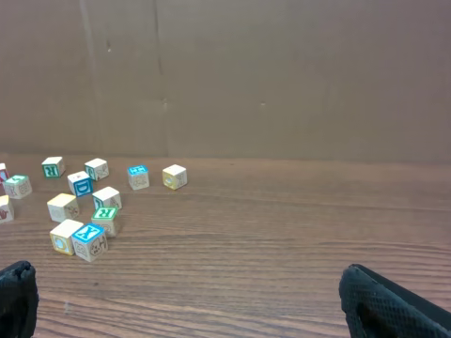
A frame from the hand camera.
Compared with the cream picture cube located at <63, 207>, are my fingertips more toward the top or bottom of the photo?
bottom
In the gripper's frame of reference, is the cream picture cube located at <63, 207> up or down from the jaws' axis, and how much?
160 mm down
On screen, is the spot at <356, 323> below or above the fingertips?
below
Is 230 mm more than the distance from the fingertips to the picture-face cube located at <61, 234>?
no
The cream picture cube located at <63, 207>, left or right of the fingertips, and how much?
190 mm to the left
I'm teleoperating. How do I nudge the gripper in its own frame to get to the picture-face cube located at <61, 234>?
167 mm to the left / 159 mm down / 234 mm forward
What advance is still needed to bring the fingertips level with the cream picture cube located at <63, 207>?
298 mm
